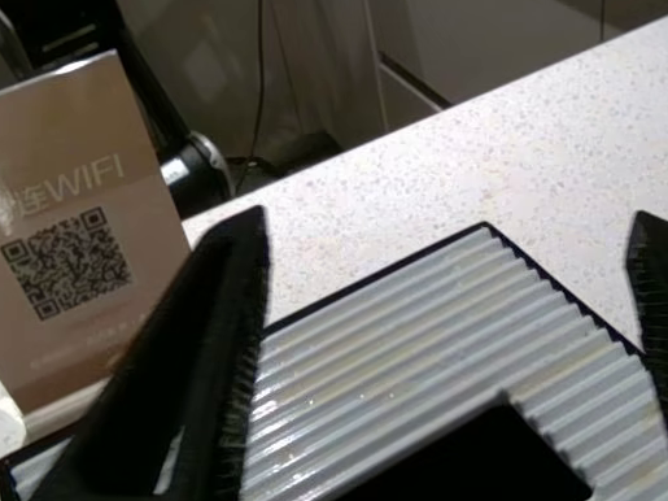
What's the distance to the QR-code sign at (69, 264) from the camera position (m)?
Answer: 0.365 m
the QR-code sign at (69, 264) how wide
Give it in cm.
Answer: 4.4 cm
